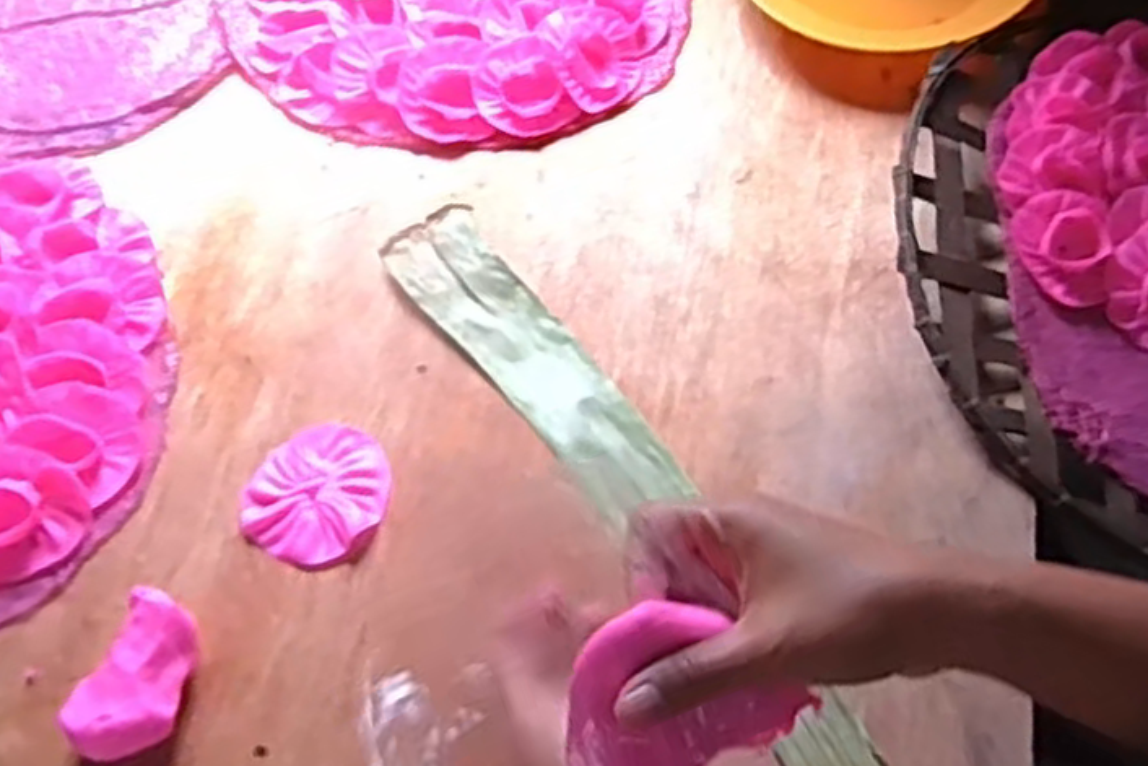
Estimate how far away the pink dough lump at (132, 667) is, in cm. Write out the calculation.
Opposite edges: (180, 604), (83, 761)
Physical size: about 8.7 cm
Size in pixels = sqrt((180 - 83)^2 + (761 - 604)^2) = 185 px
Focal length: about 1120 px
Distance = focal length * physical size / size in pixels = 1120 * 8.7 / 185 = 52.7 cm
